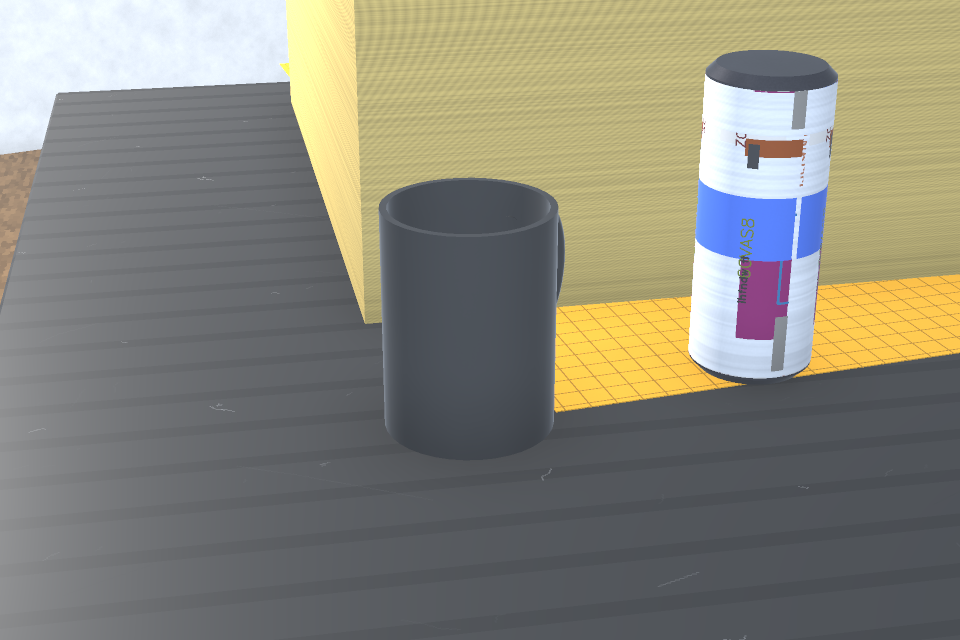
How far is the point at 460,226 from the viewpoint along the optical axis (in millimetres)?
606

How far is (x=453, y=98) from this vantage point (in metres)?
0.662

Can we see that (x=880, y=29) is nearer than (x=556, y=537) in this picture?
No

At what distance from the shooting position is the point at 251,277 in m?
0.750

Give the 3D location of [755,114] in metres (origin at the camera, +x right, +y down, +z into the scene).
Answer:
(0.108, -0.081, 0.586)

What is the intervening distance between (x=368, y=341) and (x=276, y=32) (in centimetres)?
274.1

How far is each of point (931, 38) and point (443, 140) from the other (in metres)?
0.235

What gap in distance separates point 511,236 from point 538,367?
0.193 ft

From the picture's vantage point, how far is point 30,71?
10.143 feet

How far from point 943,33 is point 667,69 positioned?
135mm

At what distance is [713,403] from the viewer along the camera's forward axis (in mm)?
621

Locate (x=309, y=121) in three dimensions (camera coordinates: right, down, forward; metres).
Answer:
(-0.105, -0.122, 0.914)

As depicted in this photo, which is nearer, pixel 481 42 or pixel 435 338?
pixel 435 338

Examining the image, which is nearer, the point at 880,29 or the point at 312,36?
the point at 880,29

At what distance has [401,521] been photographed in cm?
53.5

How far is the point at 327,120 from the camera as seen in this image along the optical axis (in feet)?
2.619

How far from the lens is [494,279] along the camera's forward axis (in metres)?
0.547
